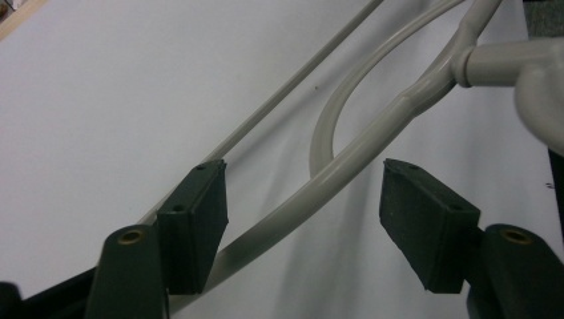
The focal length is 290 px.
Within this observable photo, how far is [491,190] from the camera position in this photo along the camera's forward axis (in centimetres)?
15.2

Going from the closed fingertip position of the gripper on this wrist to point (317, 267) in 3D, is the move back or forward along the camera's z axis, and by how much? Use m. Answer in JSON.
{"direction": "forward", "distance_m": 0.031}

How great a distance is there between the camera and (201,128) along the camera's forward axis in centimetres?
20.5

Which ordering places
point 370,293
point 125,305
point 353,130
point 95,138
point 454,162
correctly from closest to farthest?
point 125,305 < point 370,293 < point 454,162 < point 353,130 < point 95,138

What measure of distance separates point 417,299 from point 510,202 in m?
0.071

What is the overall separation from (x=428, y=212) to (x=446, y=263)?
0.042 ft

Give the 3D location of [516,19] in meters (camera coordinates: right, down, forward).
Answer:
(0.174, -0.104, 0.213)

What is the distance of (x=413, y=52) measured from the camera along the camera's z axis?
0.212m

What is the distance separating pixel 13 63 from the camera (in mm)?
292

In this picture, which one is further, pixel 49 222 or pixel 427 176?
pixel 49 222

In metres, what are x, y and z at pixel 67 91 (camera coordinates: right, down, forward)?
(-0.190, -0.061, 0.253)

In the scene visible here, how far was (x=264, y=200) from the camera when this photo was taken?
169 mm

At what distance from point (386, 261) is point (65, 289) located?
0.421ft

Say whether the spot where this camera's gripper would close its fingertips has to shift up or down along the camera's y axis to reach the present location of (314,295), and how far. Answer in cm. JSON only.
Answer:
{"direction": "down", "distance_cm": 5.8}

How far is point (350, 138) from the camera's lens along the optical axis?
0.180 meters

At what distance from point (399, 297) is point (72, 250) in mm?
184

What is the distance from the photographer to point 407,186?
0.279 feet

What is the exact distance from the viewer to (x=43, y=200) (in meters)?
0.194

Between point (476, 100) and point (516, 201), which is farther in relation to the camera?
point (476, 100)

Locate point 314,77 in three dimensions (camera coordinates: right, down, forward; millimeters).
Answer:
(24, -61, 214)

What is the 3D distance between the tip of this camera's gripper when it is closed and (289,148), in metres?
0.073

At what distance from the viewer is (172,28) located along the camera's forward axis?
0.277m

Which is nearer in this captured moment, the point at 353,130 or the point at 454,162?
the point at 454,162

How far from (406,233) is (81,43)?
0.345 m

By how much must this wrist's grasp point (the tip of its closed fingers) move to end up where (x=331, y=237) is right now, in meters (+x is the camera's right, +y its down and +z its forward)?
(0.017, 0.033, 0.038)

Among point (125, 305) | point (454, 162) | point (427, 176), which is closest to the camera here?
point (125, 305)
